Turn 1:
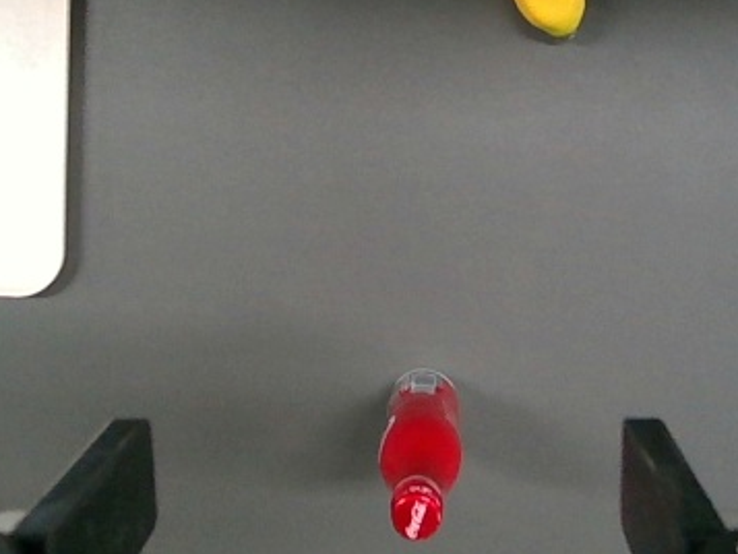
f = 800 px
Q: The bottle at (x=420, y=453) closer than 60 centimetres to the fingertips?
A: Yep.
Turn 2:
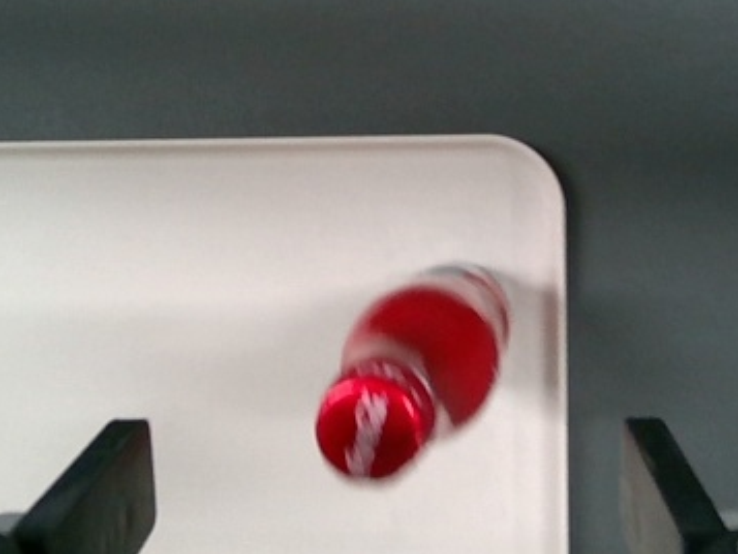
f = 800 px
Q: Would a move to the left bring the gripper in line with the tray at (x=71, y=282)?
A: Yep.
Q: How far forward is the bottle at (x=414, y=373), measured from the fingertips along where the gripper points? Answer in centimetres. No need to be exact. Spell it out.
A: Five centimetres.
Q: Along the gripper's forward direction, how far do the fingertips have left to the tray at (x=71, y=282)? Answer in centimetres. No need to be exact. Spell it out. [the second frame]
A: Twenty-three centimetres.
